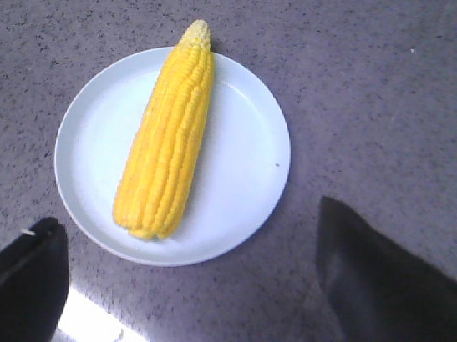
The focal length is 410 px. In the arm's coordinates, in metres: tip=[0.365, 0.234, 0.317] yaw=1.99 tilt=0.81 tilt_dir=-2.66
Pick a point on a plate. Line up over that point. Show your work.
Plate: at (241, 175)
Where the gripper would land: (216, 298)
Gap right in the picture ≈ 0.023 m
Gap up in the picture ≈ 0.091 m
Picture right, in the arm's axes = (cos(yaw), sin(yaw)) = (cos(1.99), sin(1.99)) = (-0.407, 0.913)
Picture up, in the arm's axes = (-sin(yaw), cos(yaw)) = (-0.913, -0.407)
Move = gap right × picture right + gap up × picture up = 0.023 × (-0.407, 0.913) + 0.091 × (-0.913, -0.407) = (-0.092, -0.016) m
New position = tip + move = (0.365, 0.234) + (-0.092, -0.016) = (0.273, 0.218) m
Distance to move = √((-0.092)² + (-0.016)²) = 0.093 m
Lined up already (within 0.02 m)? 0.093 ≥ 0.02, so no
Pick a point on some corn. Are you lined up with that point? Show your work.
Corn: at (153, 191)
Where the gripper would land: (216, 298)
Gap right in the picture ≈ -0.041 m
Gap up in the picture ≈ 0.066 m
Picture right, in the arm's axes = (cos(yaw), sin(yaw)) = (cos(1.99), sin(1.99)) = (-0.407, 0.913)
Picture up, in the arm's axes = (-sin(yaw), cos(yaw)) = (-0.913, -0.407)
Move = gap right × picture right + gap up × picture up = -0.041 × (-0.407, 0.913) + 0.066 × (-0.913, -0.407) = (-0.044, -0.064) m
New position = tip + move = (0.365, 0.234) + (-0.044, -0.064) = (0.321, 0.170) m
Distance to move = √((-0.044)² + (-0.064)²) = 0.078 m
Lined up (within 0.02 m)? 0.078 ≥ 0.02, so no
